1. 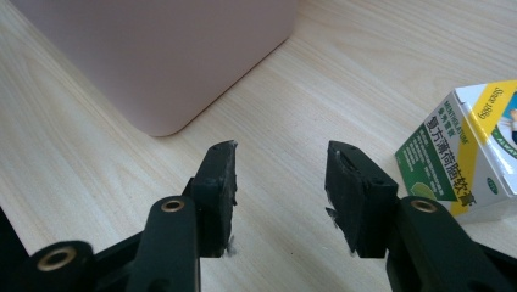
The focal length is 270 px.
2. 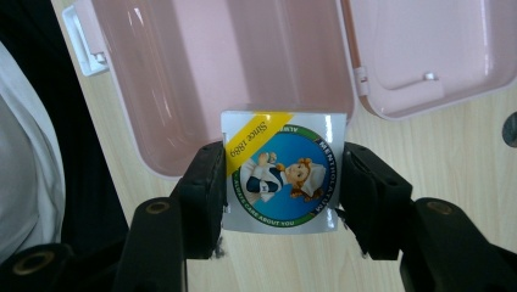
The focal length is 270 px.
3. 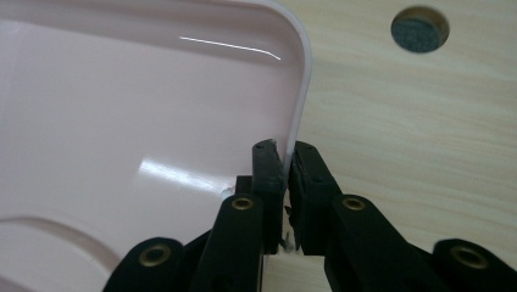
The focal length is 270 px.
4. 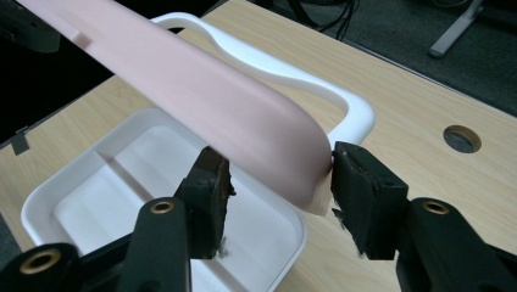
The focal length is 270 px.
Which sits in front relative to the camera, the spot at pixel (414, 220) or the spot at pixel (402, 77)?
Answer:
spot at pixel (414, 220)
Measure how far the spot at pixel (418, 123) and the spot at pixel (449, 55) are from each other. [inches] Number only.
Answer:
50.0
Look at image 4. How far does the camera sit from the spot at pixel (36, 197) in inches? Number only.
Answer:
9.6
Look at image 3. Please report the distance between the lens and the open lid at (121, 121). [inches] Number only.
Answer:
7.5
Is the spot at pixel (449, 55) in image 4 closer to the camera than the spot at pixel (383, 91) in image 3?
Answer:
no
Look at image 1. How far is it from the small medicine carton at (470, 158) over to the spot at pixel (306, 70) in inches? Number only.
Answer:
4.7
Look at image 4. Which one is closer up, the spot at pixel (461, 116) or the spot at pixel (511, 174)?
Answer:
spot at pixel (511, 174)
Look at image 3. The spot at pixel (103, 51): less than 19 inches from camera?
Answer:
yes
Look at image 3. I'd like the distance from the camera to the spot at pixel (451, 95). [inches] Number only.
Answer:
8.8
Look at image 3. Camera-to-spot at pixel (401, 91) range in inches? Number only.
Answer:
9.0
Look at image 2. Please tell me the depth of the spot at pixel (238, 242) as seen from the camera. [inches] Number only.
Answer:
12.9
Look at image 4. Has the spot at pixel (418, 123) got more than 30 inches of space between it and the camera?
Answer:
no
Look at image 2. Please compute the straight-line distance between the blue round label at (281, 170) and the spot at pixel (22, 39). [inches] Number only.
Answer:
13.7
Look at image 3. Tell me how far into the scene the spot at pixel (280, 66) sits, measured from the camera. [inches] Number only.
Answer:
6.5
